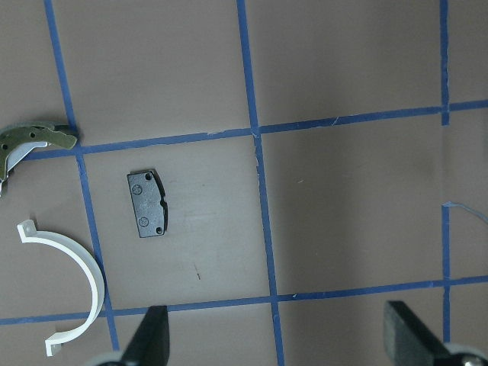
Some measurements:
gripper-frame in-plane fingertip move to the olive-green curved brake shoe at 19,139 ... 12.0 inches to the left and 3.2 inches up
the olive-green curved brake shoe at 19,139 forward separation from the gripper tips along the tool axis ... 11.9 inches
